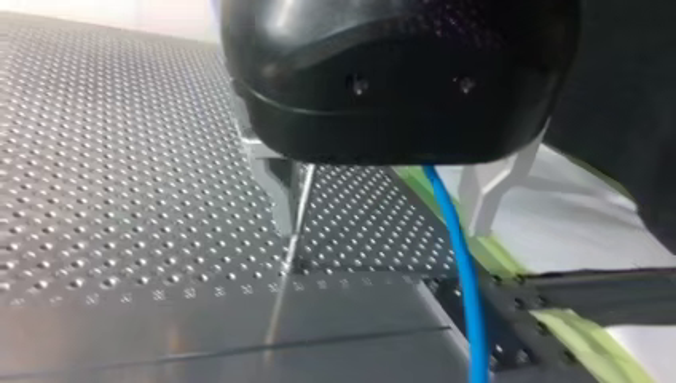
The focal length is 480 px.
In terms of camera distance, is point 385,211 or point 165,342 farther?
point 385,211

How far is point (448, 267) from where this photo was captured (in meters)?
0.45

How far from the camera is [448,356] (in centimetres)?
34.7

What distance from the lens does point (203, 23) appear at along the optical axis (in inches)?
35.04

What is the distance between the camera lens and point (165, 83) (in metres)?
0.66

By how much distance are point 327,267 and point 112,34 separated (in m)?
0.62

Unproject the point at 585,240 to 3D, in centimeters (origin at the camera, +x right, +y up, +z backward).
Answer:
(29.0, -4.0, -58.3)

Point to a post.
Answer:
(300,198)

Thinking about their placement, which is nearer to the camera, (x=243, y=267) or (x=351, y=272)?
(x=243, y=267)

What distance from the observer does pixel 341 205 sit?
49.8 centimetres

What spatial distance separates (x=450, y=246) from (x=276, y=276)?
0.19 m

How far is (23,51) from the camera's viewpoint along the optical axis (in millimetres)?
627

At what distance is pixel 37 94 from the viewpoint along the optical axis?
0.53m

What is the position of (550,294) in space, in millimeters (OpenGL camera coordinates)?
(194, -82, -454)

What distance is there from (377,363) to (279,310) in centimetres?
7.7

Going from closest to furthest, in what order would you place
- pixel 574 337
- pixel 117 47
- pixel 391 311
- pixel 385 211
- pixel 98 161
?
pixel 391 311 → pixel 574 337 → pixel 98 161 → pixel 385 211 → pixel 117 47

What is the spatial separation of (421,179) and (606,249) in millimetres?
231

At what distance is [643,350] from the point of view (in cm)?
40.4
